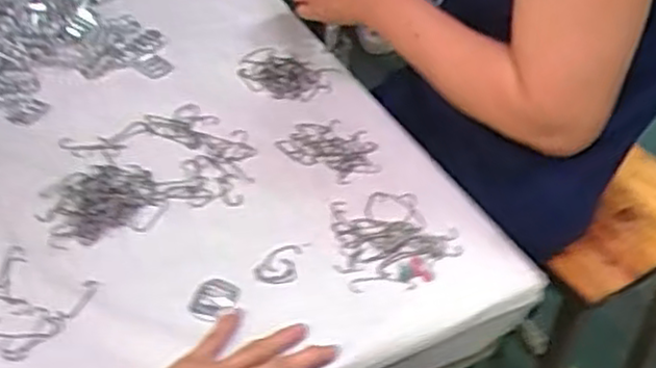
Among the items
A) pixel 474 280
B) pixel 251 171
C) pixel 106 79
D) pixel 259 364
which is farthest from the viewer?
pixel 106 79

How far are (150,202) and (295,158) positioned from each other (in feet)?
0.474

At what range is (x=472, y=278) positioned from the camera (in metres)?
0.648

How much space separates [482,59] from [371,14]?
117 mm

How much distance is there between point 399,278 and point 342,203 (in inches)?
3.89

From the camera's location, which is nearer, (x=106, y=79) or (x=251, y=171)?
(x=251, y=171)

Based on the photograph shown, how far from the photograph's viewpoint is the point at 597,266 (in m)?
0.899

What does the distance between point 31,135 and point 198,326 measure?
0.277m

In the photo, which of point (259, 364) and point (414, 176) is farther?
point (414, 176)

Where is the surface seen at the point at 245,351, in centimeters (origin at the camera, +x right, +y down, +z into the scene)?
(-5.9, 12.0, 55.5)

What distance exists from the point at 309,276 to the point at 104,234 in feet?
0.572

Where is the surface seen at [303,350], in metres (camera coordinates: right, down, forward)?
(-0.018, 0.122, 0.568)

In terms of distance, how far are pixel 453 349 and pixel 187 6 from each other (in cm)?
51.7

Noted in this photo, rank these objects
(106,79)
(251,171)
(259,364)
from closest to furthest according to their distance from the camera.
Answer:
(259,364), (251,171), (106,79)

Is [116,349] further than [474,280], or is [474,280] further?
[474,280]

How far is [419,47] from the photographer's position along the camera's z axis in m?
0.767

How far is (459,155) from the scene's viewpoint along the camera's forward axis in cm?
82.7

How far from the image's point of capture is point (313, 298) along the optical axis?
620mm

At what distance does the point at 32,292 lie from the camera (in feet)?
1.970

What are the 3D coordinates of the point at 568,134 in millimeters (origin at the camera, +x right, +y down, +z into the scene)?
(218, -45, 706)

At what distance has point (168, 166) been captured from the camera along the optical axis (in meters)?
0.711

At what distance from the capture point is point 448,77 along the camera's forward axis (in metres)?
0.794

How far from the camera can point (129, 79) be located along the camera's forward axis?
0.804 meters
